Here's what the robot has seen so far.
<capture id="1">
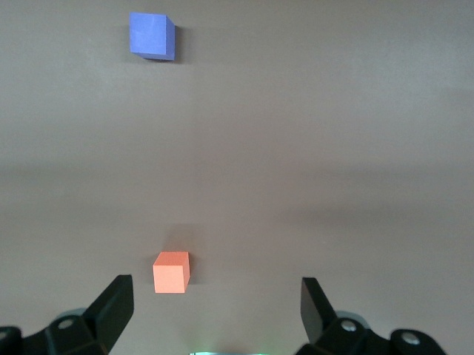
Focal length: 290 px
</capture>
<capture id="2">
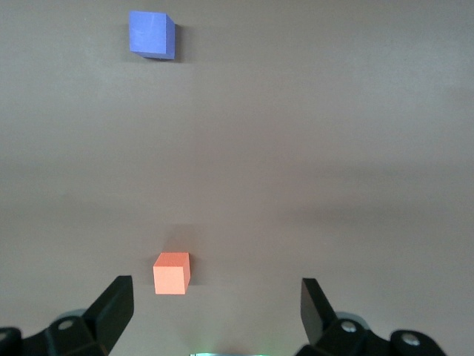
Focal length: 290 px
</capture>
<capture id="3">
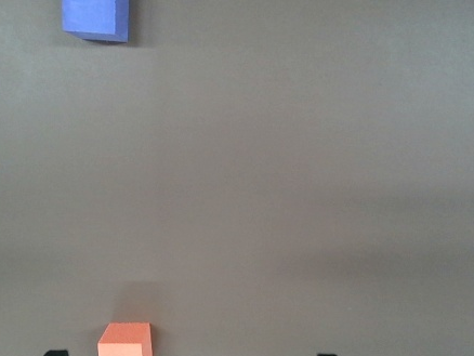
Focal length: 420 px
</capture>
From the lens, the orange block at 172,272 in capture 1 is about 56.8 cm away.
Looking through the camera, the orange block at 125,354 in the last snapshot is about 54.5 cm away.
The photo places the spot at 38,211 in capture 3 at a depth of 56.5 cm.
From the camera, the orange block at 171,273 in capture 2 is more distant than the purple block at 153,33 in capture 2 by 11.2 cm.
